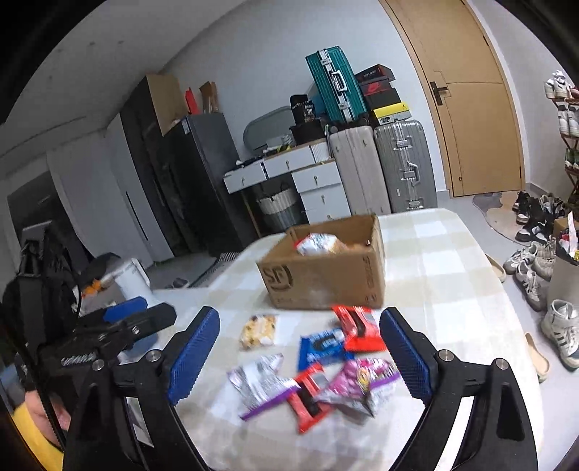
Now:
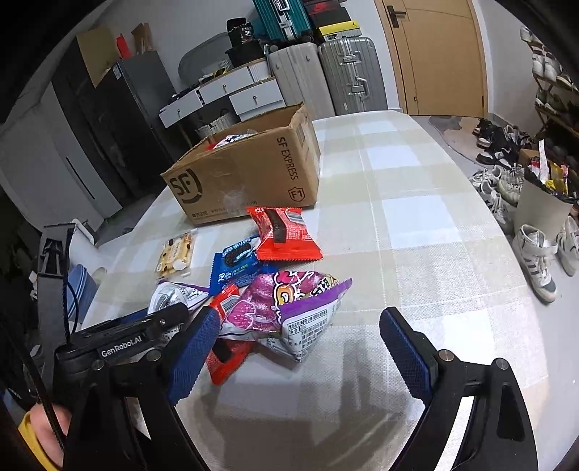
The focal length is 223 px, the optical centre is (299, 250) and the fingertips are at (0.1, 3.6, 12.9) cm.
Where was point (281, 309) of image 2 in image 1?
[364, 384]
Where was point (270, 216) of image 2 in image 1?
[353, 316]
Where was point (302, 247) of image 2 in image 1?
[375, 342]
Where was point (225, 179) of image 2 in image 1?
[314, 279]
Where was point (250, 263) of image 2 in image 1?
[336, 350]
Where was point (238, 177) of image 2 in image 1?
[326, 280]
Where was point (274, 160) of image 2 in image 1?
[358, 272]
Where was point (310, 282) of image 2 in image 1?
[381, 367]
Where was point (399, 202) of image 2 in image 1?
[446, 306]
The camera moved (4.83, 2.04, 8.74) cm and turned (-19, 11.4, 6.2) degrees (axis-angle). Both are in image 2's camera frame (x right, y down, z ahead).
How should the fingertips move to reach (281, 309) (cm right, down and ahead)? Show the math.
Match in image 1: (364, 384)
Lens distortion: too large to triangulate
Depth by eye: about 13.9 cm
Right of the camera = (x - centre x) * depth / focal length = (281 - 299) * 13.9 / 223 = -1.1 cm
Down from the camera = (y - centre y) * depth / focal length = (309 - 250) * 13.9 / 223 = 3.7 cm
From the fingertips = (right, down, depth) - fingertips = (-1.1, 3.7, 13.9) - (0.1, 3.6, 12.9) = (-1.2, 0.1, 1.0) cm
Would the fingertips close on that exact spot? maybe
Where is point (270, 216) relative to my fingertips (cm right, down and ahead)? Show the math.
Match in image 1: (353, 316)
Lens distortion: too large to triangulate
Depth by eye: about 23.2 cm
Right of the camera: about -3.1 cm
Down from the camera: about -3.7 cm
From the fingertips = (right, down, depth) - fingertips = (-3.1, -3.7, 23.2) - (0.1, 3.6, 12.9) = (-3.2, -7.3, 10.3) cm
Would the fingertips close on that exact spot? no
